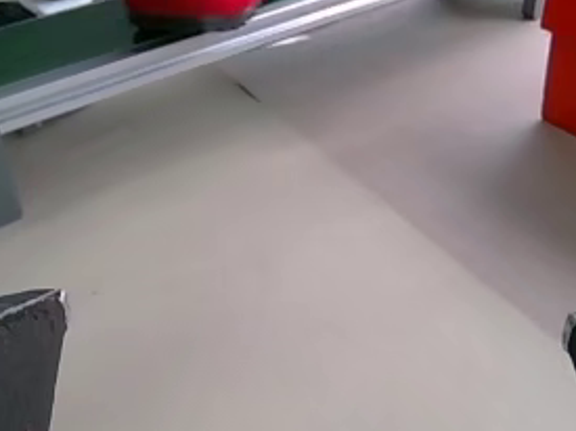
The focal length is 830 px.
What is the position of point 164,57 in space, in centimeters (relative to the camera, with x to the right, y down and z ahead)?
(-6.1, -7.8, 41.8)

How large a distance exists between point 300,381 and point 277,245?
92 millimetres

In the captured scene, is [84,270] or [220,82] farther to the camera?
[220,82]

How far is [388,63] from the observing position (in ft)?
1.792

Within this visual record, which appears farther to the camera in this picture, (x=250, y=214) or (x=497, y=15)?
(x=497, y=15)

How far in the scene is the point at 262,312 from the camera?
33.3 centimetres

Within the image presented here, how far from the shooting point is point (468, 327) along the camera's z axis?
1.055 feet

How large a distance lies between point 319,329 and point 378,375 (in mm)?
34

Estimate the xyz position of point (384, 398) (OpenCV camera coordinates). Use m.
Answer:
(0.034, 0.064, 0.288)

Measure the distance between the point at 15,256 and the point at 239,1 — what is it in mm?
162

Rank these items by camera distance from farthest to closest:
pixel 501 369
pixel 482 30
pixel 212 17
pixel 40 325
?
1. pixel 482 30
2. pixel 212 17
3. pixel 501 369
4. pixel 40 325

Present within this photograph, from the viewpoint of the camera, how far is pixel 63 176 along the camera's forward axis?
1.447ft

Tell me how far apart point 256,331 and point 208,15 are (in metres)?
0.169

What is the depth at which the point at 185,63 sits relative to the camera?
42.8 cm

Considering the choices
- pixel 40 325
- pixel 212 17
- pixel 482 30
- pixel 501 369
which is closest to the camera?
pixel 40 325

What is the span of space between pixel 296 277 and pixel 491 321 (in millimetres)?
82

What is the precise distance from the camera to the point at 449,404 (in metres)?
0.285

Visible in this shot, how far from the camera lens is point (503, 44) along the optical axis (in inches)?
22.10

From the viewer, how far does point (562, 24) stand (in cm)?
42.9

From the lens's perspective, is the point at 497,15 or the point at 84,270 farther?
the point at 497,15

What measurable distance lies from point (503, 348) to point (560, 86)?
191 millimetres

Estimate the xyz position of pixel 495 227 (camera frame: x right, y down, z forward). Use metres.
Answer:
(0.095, 0.006, 0.382)

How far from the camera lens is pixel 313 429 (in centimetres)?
27.6
